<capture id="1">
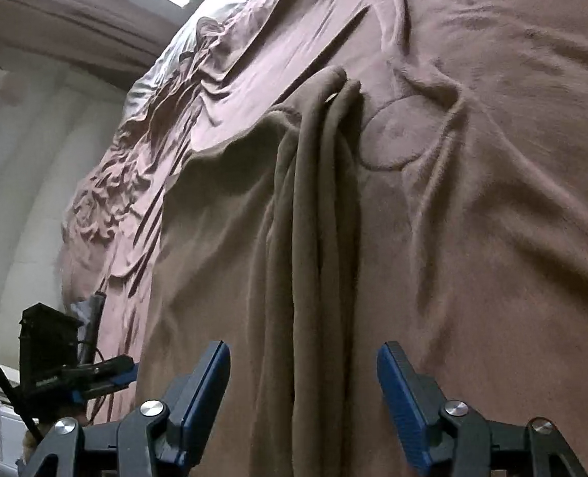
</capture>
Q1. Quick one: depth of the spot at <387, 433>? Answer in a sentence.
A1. That's 100 millimetres.

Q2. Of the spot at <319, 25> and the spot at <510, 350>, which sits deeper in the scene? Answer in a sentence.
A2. That would be the spot at <319, 25>.

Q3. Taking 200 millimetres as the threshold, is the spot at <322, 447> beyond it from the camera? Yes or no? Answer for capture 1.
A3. No

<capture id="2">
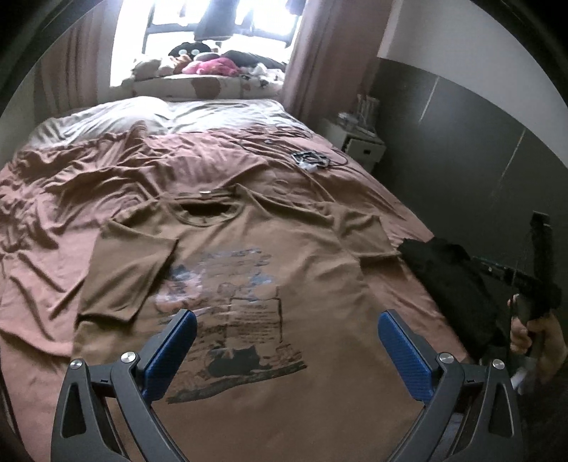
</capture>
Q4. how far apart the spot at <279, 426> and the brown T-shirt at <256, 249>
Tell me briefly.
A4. Estimated: 299 millimetres.

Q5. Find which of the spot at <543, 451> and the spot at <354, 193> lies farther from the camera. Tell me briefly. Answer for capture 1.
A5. The spot at <354, 193>.

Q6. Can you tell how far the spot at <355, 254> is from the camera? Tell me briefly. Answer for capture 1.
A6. Maybe 144 millimetres.

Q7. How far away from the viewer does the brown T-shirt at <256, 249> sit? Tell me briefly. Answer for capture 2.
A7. Depth: 403 millimetres.

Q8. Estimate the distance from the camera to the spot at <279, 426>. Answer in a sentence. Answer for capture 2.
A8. It's roughly 201 millimetres from the lens.

